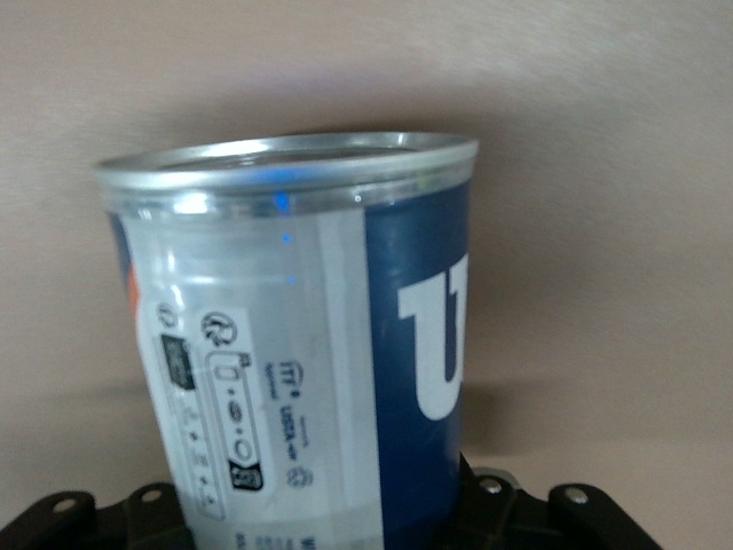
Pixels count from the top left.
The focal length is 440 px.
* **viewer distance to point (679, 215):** 125 millimetres
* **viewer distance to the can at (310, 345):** 77 millimetres
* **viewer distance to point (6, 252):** 157 millimetres
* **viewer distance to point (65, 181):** 144 millimetres
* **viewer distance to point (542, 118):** 120 millimetres
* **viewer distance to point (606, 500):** 102 millimetres
